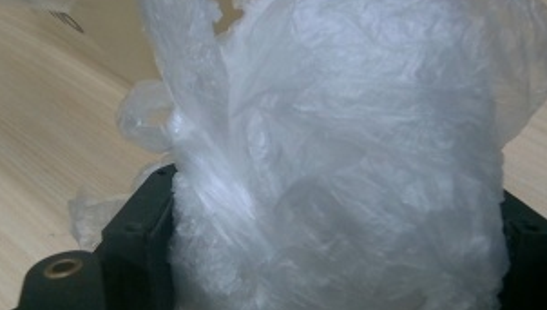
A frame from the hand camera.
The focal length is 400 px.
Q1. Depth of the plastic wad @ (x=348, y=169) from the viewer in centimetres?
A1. That's 6.9 centimeters.

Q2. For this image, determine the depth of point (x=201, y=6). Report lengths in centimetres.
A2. 8.6 centimeters or so.

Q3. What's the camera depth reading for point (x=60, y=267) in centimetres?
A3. 6.4 centimeters or so.

